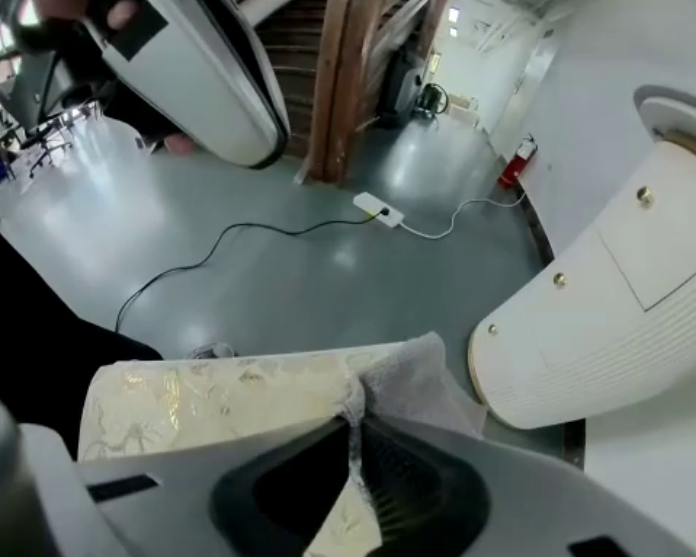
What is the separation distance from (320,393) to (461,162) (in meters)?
2.202

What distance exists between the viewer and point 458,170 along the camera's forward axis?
155.5 cm

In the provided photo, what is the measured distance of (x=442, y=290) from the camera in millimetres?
764

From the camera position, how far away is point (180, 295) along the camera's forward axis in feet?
1.910

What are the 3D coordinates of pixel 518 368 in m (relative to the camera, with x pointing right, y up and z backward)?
(0.401, -0.202, -0.406)

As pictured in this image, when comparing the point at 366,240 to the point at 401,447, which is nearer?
the point at 401,447

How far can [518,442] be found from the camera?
1.469 ft

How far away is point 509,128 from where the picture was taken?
206.7 cm

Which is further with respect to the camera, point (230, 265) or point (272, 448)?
point (230, 265)

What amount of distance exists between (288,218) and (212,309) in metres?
0.453

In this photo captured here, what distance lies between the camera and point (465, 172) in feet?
5.190

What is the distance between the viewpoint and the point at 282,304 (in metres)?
0.626

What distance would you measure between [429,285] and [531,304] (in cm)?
37.7

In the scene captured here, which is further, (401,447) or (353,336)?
(353,336)

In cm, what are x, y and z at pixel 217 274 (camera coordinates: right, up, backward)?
(-42.1, 2.1, -65.1)

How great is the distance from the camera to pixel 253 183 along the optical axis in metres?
0.976

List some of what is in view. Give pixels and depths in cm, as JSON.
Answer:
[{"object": "cloth", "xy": [227, 394], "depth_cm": 11.6}]

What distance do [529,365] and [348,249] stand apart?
660 mm
